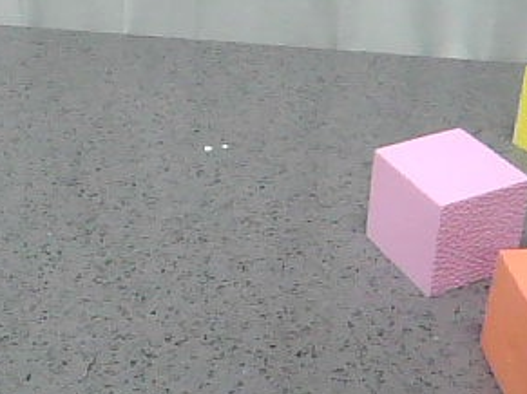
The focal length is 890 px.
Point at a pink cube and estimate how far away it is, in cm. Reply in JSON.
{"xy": [450, 199], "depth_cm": 44.8}
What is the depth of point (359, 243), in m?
0.515
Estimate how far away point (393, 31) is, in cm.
75.0
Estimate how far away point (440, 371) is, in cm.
42.6
